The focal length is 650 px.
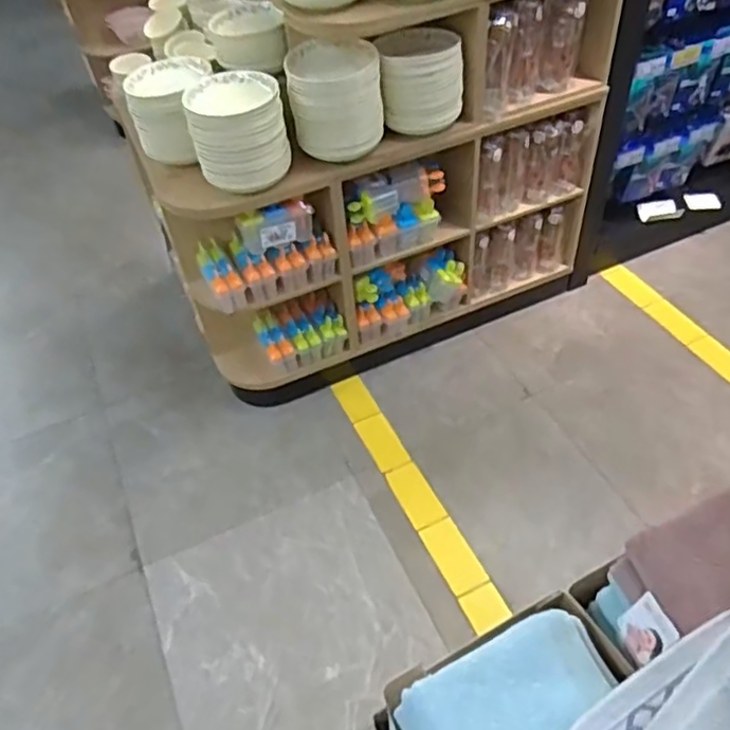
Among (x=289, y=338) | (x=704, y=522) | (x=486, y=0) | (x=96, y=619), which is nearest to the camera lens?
(x=704, y=522)

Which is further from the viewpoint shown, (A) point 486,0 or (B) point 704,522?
(A) point 486,0

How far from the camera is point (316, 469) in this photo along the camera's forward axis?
6.405 ft

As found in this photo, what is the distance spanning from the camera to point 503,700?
52.4cm

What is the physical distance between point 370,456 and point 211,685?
744 mm

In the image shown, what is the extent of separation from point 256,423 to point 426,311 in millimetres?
654

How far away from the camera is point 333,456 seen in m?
1.977

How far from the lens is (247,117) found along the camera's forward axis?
146.5 centimetres

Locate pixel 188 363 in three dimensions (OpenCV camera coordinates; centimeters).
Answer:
(-59.2, -0.5, 219.3)

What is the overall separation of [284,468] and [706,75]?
1797mm

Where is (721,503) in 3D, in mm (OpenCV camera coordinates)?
(317, 123, 582)

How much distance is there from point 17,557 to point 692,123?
253.3 centimetres

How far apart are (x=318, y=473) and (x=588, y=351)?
93.3cm

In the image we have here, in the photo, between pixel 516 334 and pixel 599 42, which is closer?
pixel 599 42

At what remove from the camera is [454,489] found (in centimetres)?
187.2

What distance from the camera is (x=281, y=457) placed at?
1.968 m

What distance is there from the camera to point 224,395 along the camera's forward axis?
206.2 cm

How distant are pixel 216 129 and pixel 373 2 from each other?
45.0 cm

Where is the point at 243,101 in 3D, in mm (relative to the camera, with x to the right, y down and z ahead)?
(-269, -586, 1449)

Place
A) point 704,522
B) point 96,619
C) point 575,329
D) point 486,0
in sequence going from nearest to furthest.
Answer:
1. point 704,522
2. point 486,0
3. point 96,619
4. point 575,329

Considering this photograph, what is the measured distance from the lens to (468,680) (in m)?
0.536

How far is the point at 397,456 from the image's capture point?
6.426 feet

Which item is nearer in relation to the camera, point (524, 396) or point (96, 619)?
point (96, 619)
